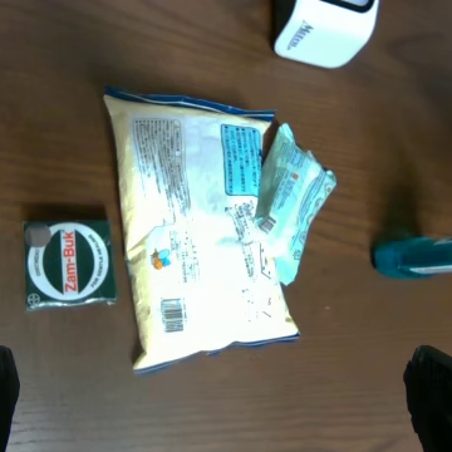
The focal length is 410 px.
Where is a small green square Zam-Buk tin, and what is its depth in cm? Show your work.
Location: (69, 245)
Edges: (27, 266), (112, 263)
Span in pixels = sqrt((112 - 27)^2 + (266 - 263)^2) = 85 px
Physical span: about 5.9 cm
Depth = focal length * physical span / span in pixels = 410 * 5.9 / 85 = 28.5 cm
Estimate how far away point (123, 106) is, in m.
0.302
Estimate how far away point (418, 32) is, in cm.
50.0
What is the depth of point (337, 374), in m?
0.382
